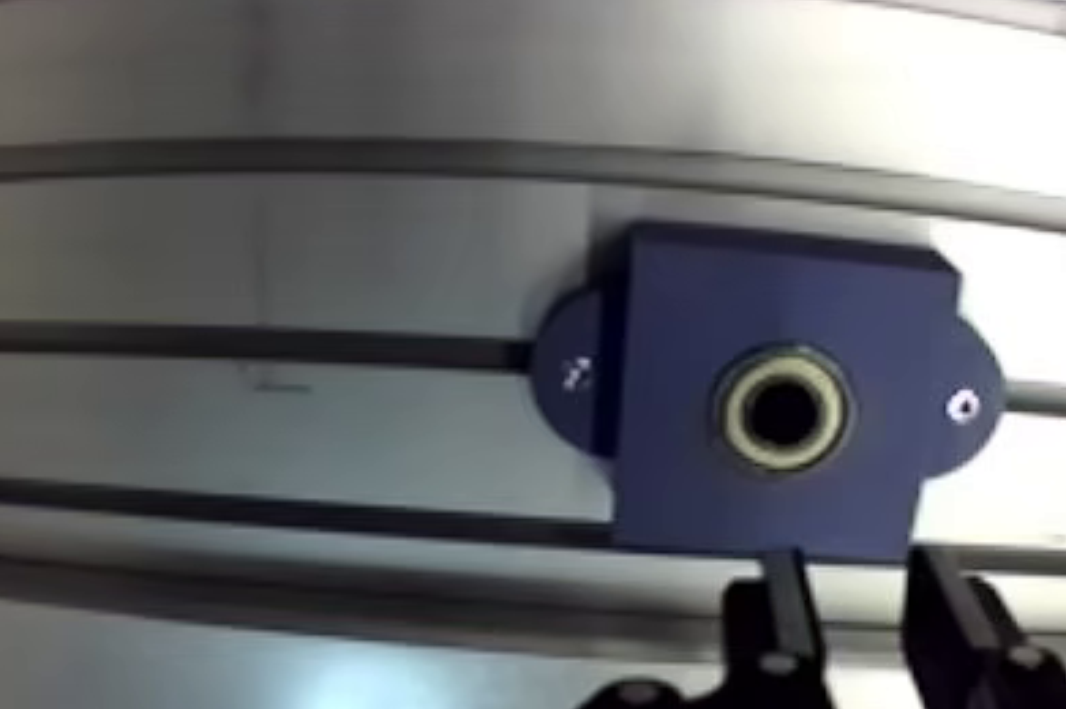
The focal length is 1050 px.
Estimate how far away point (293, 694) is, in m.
0.29
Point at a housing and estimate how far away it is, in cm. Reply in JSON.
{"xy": [682, 323], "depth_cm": 23.2}
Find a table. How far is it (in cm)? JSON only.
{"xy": [205, 265], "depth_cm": 24.5}
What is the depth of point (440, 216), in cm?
24.3
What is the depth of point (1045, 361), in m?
0.26
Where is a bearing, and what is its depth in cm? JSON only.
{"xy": [737, 407], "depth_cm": 23.8}
